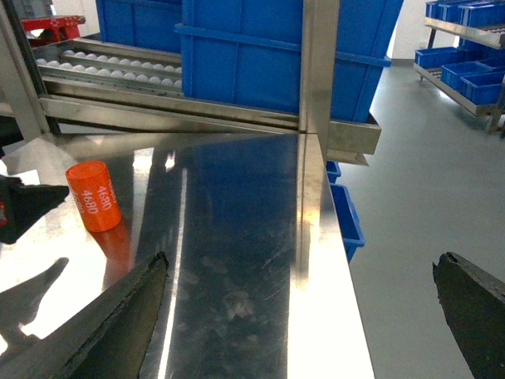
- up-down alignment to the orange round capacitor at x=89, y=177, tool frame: 4.6in down
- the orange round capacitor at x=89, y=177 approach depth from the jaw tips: 10.5in
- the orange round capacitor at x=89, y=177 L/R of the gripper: left
